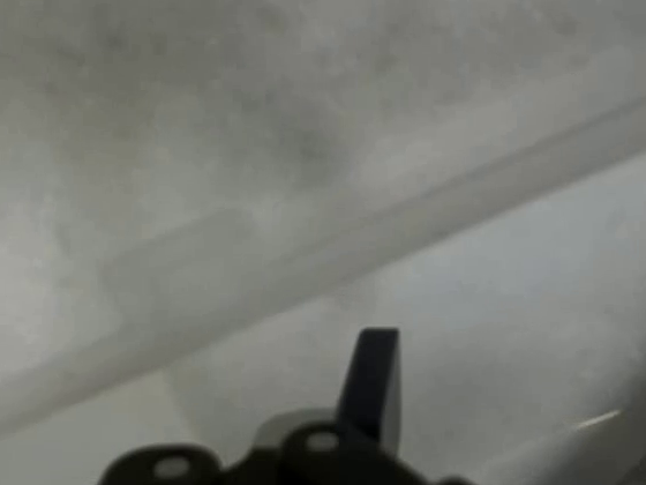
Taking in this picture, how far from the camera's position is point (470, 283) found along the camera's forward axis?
169 millimetres

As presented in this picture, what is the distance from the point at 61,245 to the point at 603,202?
107mm

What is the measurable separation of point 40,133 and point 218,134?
3.3 cm

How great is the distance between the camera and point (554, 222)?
0.164 m

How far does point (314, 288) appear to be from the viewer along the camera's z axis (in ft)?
0.570

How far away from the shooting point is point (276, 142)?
16.6 centimetres

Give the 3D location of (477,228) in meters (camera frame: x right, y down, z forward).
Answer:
(0.031, -0.003, 0.166)

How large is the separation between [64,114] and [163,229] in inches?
1.07

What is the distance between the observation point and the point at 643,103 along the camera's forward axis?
155mm

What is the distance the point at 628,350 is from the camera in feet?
0.557

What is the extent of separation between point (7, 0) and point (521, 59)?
9.3cm

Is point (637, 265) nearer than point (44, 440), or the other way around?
point (637, 265)

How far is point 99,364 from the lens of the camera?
18.4cm

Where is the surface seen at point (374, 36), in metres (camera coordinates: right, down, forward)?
(0.010, -0.038, 0.158)

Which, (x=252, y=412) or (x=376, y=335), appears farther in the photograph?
(x=252, y=412)

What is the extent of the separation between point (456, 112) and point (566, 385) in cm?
6.3

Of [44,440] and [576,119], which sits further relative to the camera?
[44,440]

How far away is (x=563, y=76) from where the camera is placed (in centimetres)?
15.5

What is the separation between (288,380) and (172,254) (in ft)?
0.115

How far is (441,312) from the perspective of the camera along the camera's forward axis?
172 mm

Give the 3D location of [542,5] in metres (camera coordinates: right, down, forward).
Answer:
(0.040, -0.044, 0.152)
